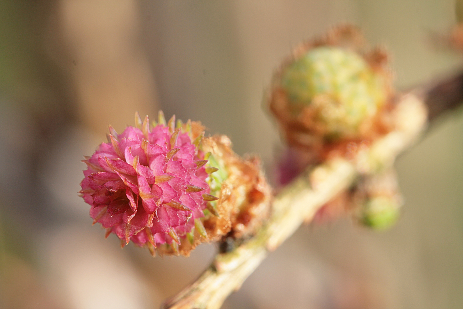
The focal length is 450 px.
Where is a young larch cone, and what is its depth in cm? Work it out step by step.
Pixel: (154, 186)
Edge pixels: (95, 152), (229, 228)
Apparent size = √((229 − 95)² + (228 − 152)²) = 154 px
True size ≈ 1.2 cm
Depth = focal length × true size ÷ apparent size = 450 × 1.2 ÷ 154 = 3.5 cm
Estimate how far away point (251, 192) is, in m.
0.046
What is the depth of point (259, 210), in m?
0.046
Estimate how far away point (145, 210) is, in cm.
3.4
